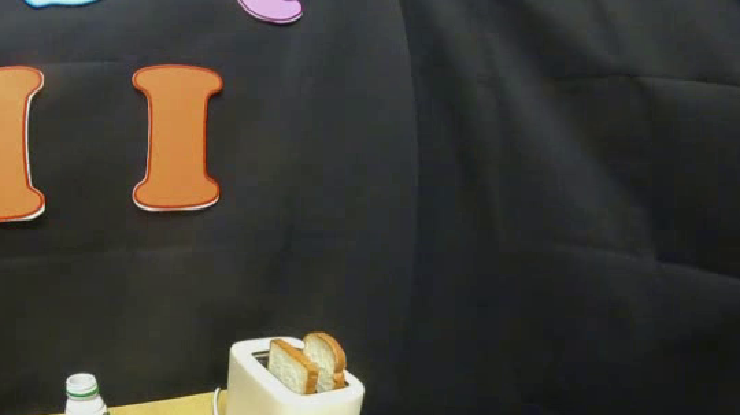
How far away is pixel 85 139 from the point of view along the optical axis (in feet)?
1.93

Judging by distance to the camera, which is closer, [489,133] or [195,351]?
[195,351]

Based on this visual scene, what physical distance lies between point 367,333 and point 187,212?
49.3cm

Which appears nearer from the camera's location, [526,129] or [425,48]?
[526,129]

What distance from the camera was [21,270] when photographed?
517 mm

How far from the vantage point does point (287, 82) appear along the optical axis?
0.83 m

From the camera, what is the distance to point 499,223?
0.86 m

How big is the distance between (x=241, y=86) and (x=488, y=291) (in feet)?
2.10

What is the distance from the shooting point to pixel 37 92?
0.54m

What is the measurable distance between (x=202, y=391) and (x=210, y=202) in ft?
1.34

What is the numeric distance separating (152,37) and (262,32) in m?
0.22

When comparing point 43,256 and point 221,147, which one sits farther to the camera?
point 221,147

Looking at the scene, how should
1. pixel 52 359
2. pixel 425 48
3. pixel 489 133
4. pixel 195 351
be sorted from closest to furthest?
pixel 52 359 → pixel 195 351 → pixel 489 133 → pixel 425 48

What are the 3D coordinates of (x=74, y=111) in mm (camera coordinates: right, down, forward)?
(-450, -203, 577)

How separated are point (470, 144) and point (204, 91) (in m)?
0.55

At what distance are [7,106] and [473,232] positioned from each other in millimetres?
897

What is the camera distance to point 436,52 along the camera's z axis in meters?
1.00

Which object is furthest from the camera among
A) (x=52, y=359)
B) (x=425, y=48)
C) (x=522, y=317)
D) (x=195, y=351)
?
(x=425, y=48)

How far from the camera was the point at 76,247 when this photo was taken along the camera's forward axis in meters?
0.58

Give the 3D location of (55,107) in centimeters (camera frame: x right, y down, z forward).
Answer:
(-47.4, -21.4, 55.6)

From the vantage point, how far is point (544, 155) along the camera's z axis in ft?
2.68

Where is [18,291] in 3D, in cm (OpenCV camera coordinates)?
(-54.9, 13.3, 51.2)

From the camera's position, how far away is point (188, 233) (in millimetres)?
697
